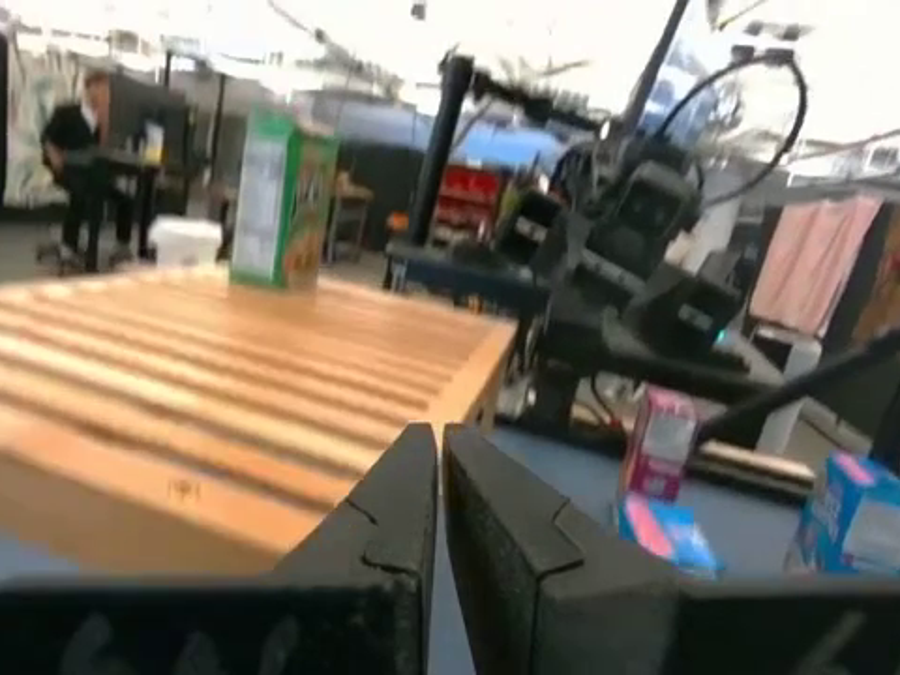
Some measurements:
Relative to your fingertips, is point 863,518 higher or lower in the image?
Point 863,518 is lower in the image.

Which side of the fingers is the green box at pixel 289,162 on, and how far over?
That's 7.9 cm to the left.

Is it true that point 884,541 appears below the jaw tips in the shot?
Yes.

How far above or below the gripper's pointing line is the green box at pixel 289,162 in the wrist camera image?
Roughly 2.9 cm up.

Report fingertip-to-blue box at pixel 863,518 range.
44.5 cm.

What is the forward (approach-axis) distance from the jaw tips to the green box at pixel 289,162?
About 35.8 cm, forward only.

